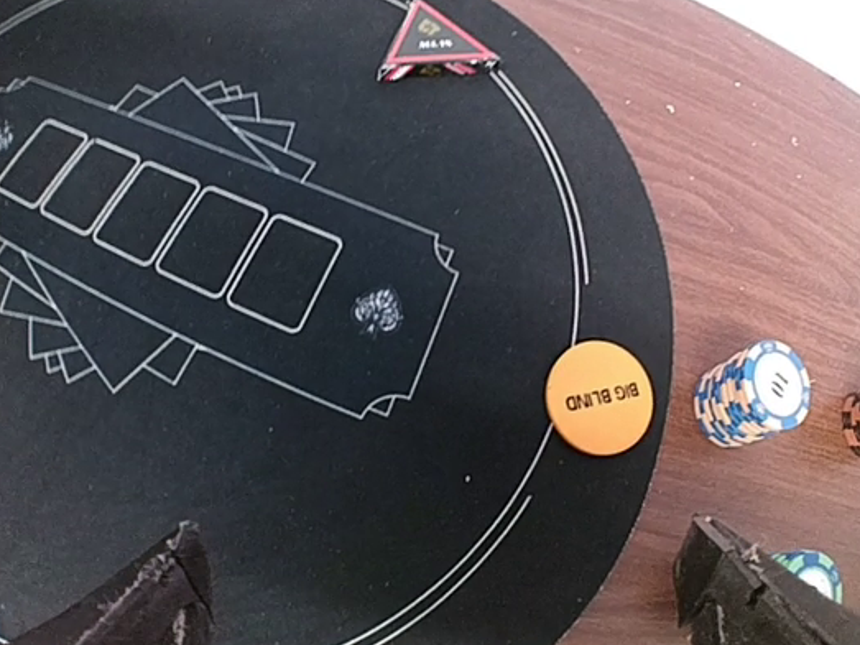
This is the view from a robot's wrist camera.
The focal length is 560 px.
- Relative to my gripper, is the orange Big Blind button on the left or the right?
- right
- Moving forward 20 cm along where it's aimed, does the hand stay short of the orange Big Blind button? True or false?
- false
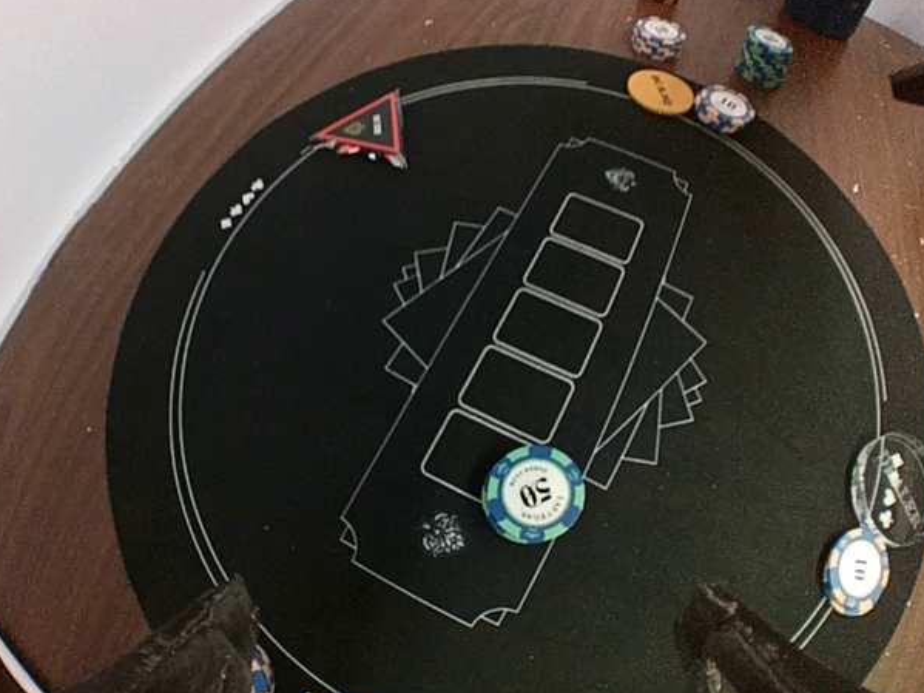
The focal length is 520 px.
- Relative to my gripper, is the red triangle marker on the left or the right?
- left
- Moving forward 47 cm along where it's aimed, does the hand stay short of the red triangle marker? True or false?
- false
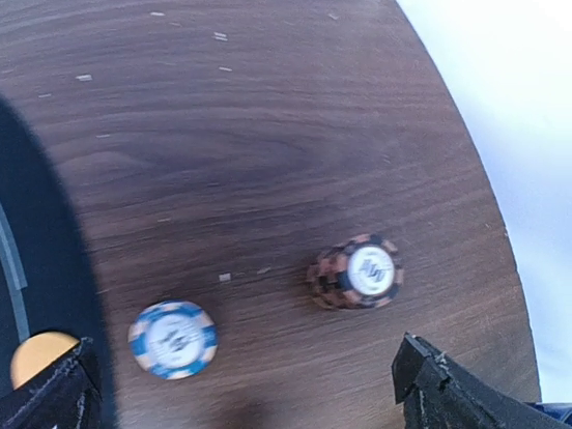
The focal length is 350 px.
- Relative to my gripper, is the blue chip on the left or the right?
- left
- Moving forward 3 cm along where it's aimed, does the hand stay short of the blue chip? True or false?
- true
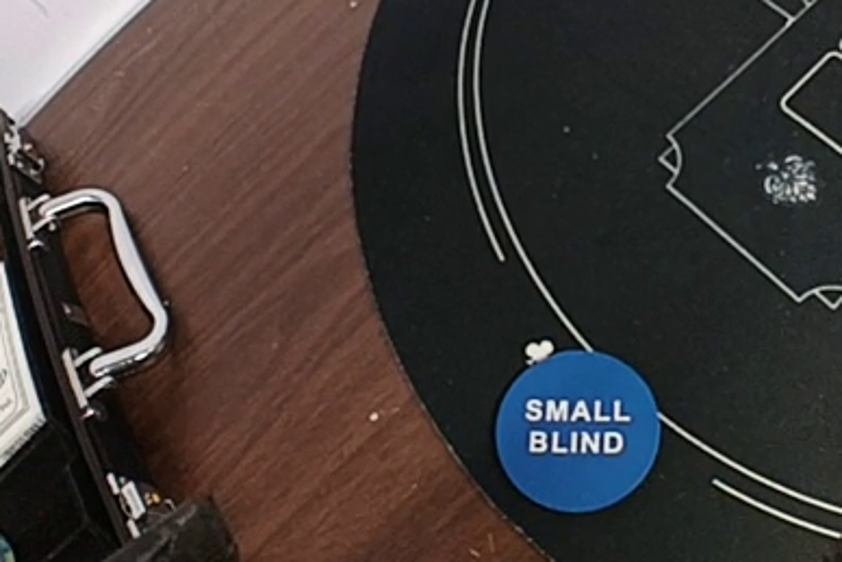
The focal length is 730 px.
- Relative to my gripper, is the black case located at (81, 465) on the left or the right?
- left
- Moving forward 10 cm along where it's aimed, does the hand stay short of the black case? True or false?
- false
